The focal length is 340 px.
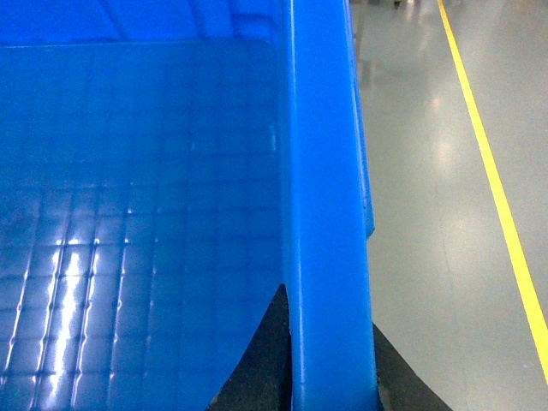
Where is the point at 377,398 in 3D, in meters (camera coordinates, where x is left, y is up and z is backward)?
(-0.018, -0.035, -0.063)

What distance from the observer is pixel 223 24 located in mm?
272

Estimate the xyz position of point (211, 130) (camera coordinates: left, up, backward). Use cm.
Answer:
(5.4, 6.3, -26.1)

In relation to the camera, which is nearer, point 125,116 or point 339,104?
point 339,104

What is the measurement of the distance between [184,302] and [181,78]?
0.577 ft

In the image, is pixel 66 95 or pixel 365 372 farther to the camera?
pixel 66 95

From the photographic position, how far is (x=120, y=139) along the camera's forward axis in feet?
0.853

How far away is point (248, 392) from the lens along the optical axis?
6.1 centimetres

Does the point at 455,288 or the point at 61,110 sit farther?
the point at 455,288

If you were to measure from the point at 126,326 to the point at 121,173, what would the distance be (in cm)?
11.0

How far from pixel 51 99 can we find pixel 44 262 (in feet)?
0.433

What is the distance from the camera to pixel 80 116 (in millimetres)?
266

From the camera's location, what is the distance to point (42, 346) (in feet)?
0.719

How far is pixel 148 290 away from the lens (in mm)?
227

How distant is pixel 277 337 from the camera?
6.8cm

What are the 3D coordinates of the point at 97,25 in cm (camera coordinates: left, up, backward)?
(14.9, 15.2, -27.4)

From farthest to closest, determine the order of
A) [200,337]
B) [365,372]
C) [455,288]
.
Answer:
[455,288], [200,337], [365,372]

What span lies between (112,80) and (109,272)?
156 millimetres

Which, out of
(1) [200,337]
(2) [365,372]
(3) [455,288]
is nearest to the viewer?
(2) [365,372]

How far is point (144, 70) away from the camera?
275 mm

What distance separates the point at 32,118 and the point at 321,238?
0.295 meters

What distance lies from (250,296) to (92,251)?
115 millimetres

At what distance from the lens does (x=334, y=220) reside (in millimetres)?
73
